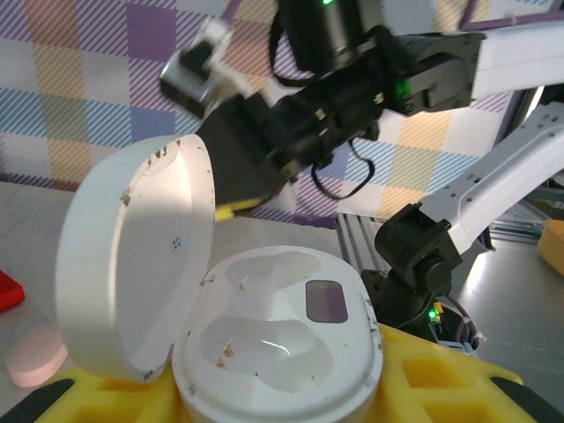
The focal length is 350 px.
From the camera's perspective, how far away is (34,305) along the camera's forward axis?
396mm

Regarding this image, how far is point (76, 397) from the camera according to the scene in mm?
56

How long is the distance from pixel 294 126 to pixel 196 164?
0.178m

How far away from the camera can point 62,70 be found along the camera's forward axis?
0.642m

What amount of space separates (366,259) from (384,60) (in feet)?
1.262

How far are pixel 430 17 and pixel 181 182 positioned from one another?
658 mm

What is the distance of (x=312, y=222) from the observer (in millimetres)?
758

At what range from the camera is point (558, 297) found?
1.848ft

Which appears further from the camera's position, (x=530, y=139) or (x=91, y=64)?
(x=91, y=64)

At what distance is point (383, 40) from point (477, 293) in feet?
1.473

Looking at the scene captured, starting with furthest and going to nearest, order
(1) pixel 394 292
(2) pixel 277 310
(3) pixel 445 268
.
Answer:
(1) pixel 394 292
(3) pixel 445 268
(2) pixel 277 310

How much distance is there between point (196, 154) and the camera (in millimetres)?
84

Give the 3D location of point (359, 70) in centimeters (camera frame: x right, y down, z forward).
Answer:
(6.6, -11.3, 27.5)

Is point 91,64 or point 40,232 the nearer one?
point 40,232

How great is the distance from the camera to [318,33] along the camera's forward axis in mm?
240

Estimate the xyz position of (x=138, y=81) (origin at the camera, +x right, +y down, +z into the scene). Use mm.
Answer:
(-260, -247, 648)

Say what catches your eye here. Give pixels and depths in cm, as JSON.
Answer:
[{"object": "white case", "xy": [278, 344], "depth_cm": 6.2}]

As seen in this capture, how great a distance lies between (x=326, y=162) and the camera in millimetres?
284
